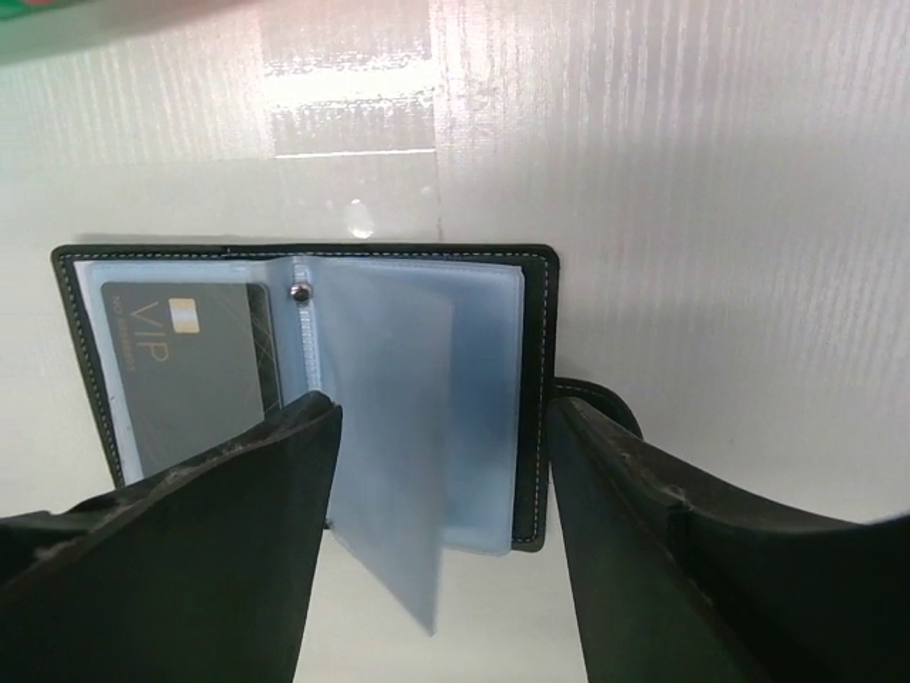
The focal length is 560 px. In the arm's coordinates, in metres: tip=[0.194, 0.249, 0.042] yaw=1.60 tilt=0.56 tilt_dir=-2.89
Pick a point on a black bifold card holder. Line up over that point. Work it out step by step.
Black bifold card holder: pixel (428, 340)
Spot straight below the gripper: (452, 376)
Gap right in the picture ≈ -0.007 m
Gap up in the picture ≈ 0.011 m
Picture right, in the arm's axes = (cos(yaw), sin(yaw)) = (cos(1.60), sin(1.60)) = (-0.029, 1.000)
Picture up, in the arm's axes = (-sin(yaw), cos(yaw)) = (-1.000, -0.029)
Move = gap right × picture right + gap up × picture up = -0.007 × (-0.029, 1.000) + 0.011 × (-1.000, -0.029) = (-0.011, -0.007) m
Target = tip + move = (0.194, 0.249) + (-0.011, -0.007) = (0.183, 0.242) m
Distance to move = √((-0.011)² + (-0.007)²) = 0.013 m
Lined up before the move (within 0.02 m)? 0.013 < 0.02, so yes
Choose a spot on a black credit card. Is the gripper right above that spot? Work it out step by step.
Black credit card: pixel (194, 345)
Spot straight below the gripper: (452, 376)
Gap right in the picture ≈ -0.082 m
Gap up in the picture ≈ 0.006 m
Picture right, in the arm's axes = (cos(yaw), sin(yaw)) = (cos(1.60), sin(1.60)) = (-0.029, 1.000)
Picture up, in the arm's axes = (-sin(yaw), cos(yaw)) = (-1.000, -0.029)
Move = gap right × picture right + gap up × picture up = -0.082 × (-0.029, 1.000) + 0.006 × (-1.000, -0.029) = (-0.004, -0.082) m
Target = tip + move = (0.194, 0.249) + (-0.004, -0.082) = (0.190, 0.167) m
Distance to move = √((-0.004)² + (-0.082)²) = 0.082 m
Lined up (within 0.02 m)? 0.082 ≥ 0.02, so no
